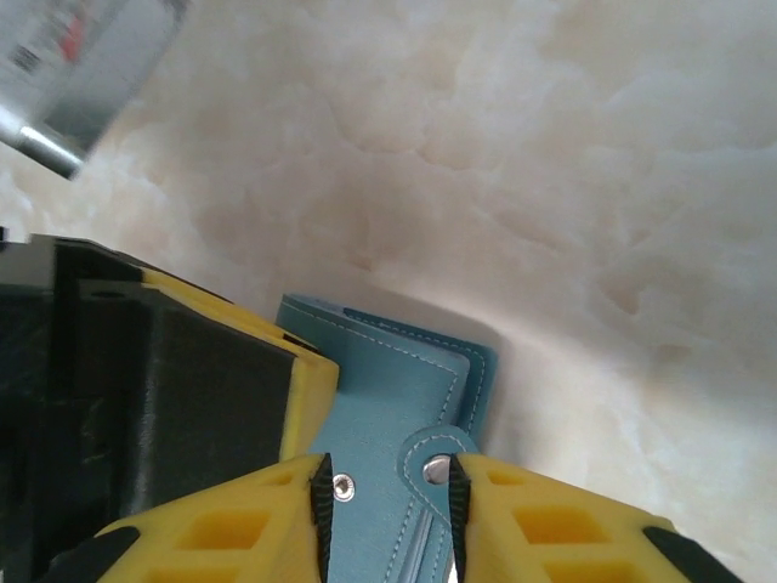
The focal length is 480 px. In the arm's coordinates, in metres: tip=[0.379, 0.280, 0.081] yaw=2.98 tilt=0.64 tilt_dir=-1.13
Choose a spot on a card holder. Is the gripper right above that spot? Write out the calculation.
Card holder: at (414, 388)
Going straight down, the gripper lands at: (459, 424)
Offset right in the picture ≈ -0.013 m
Offset up in the picture ≈ 0.011 m
Picture right, in the arm's axes = (cos(yaw), sin(yaw)) = (cos(2.98), sin(2.98)) = (-0.987, 0.161)
Picture up, in the arm's axes = (-sin(yaw), cos(yaw)) = (-0.161, -0.987)
Move = offset right * picture right + offset up * picture up = -0.013 * (-0.987, 0.161) + 0.011 * (-0.161, -0.987) = (0.011, -0.013) m
Goal = tip + move = (0.379, 0.280) + (0.011, -0.013) = (0.390, 0.267) m
Length of the move = sqrt(0.011^2 + (-0.013)^2) = 0.017 m
Lined up (within 0.02 m)? 0.017 < 0.02, so yes
